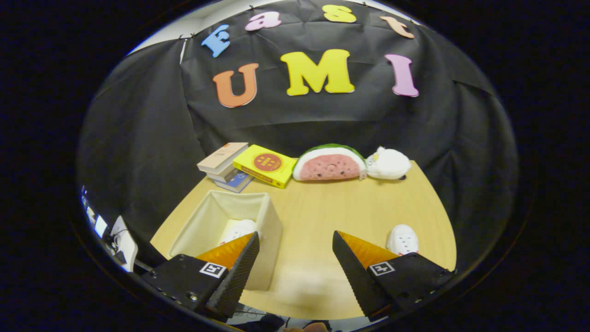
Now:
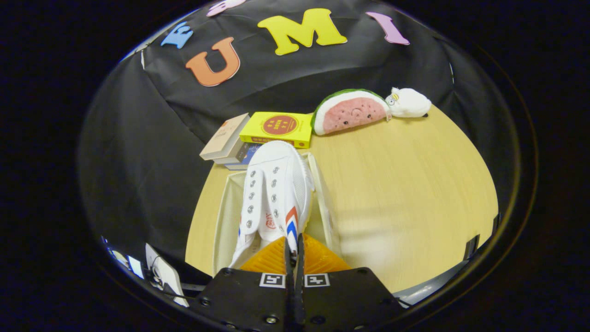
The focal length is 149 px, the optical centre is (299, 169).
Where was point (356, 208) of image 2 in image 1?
[295, 246]
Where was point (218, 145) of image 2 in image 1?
[214, 162]
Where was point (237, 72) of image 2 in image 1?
[251, 101]
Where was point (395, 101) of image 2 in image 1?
[373, 161]
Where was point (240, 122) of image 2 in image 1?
[238, 149]
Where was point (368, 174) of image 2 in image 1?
[318, 222]
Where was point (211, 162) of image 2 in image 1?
[204, 173]
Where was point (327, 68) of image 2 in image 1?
[327, 118]
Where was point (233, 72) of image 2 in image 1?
[248, 100]
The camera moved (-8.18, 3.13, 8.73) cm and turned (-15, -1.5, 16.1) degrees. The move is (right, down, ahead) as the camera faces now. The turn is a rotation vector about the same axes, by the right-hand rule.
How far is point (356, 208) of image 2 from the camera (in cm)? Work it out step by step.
Match in image 1: (295, 246)
Lens distortion: too large to triangulate
Estimated depth: about 32.5 cm
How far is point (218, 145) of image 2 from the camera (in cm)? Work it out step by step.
Match in image 1: (214, 162)
Lens distortion: too large to triangulate
Estimated depth: about 53.1 cm
